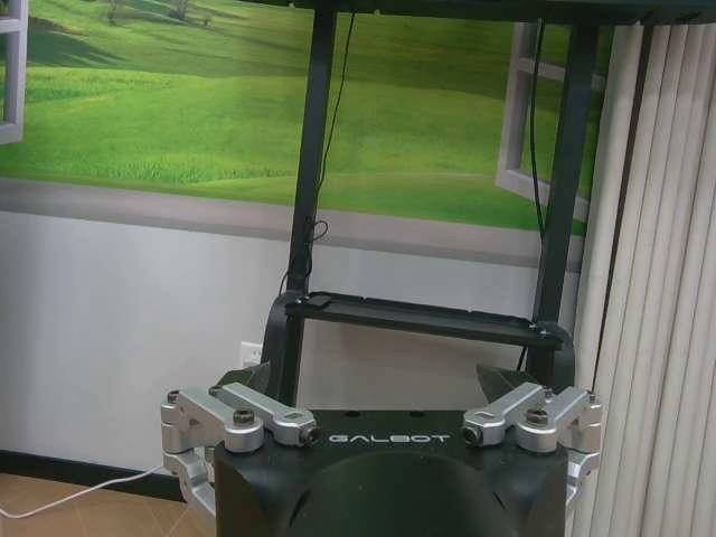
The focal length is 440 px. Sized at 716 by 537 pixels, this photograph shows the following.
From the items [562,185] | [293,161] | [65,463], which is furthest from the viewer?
[65,463]

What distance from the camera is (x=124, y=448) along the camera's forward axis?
1.122 m

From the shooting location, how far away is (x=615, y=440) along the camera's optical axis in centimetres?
86.8

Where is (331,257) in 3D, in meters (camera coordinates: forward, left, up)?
(1.044, 0.050, 0.035)

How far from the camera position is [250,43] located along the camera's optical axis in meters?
1.020

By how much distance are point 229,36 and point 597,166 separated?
87.6cm

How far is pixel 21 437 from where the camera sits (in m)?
1.144

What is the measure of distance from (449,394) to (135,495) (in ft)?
2.752

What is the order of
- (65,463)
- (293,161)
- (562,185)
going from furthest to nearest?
(65,463), (293,161), (562,185)

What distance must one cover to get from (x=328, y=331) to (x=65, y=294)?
67.9cm

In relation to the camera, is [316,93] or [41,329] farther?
[41,329]

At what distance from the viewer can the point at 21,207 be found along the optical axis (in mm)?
1094

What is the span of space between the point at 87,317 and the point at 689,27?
4.790 ft

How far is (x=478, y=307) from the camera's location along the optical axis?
102.5 centimetres

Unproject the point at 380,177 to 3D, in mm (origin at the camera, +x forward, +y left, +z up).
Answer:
(1018, -66, 222)

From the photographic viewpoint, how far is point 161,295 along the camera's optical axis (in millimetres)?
1083

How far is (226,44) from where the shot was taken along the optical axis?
3.362ft

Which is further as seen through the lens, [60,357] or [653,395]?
[60,357]

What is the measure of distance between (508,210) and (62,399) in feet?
3.990

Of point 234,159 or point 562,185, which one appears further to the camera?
point 234,159

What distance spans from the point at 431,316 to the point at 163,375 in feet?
2.310

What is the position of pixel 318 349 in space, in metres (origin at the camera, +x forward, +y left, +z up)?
(1.063, 0.084, -0.187)

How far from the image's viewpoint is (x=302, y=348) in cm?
106.4
